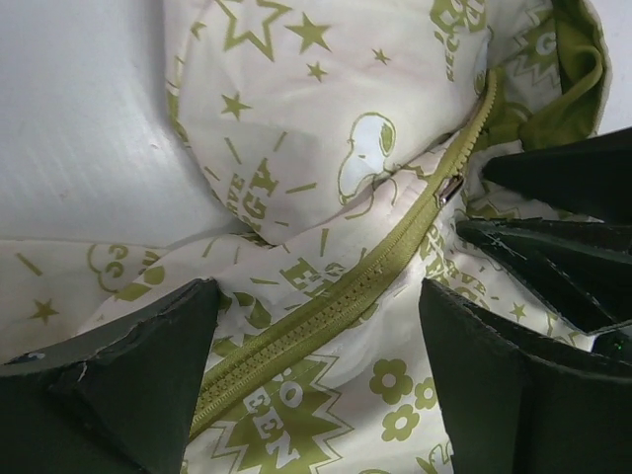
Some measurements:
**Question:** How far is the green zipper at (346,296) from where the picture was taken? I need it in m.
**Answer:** 0.140

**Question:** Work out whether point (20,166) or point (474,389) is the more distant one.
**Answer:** point (20,166)

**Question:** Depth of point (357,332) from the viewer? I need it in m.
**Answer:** 0.144

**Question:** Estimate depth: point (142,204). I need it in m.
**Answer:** 0.147

